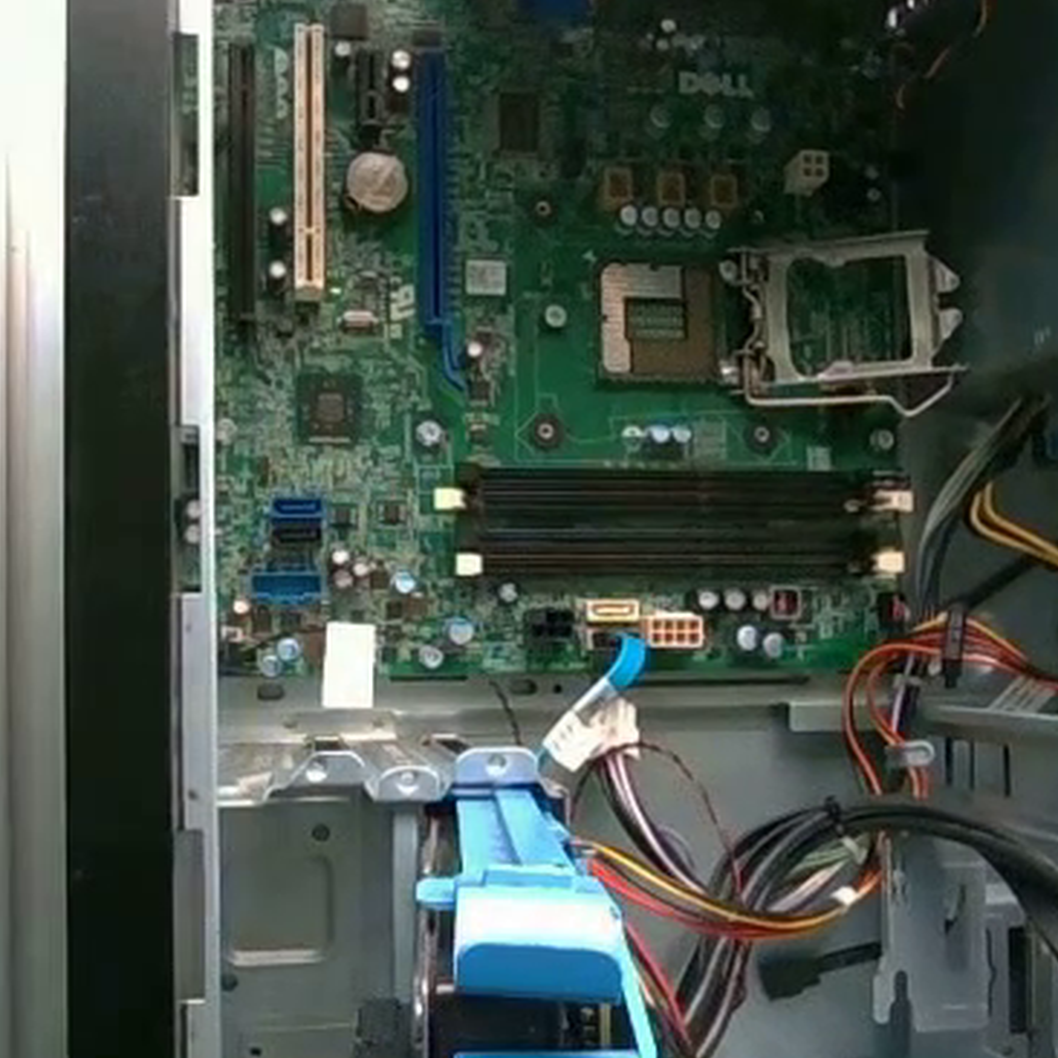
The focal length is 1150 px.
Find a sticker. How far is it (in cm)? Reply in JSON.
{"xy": [348, 672], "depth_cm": 31.0}
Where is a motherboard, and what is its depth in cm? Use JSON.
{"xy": [573, 281], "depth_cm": 38.0}
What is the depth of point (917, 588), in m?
0.385
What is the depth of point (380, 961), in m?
0.380
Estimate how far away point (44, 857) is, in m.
0.375
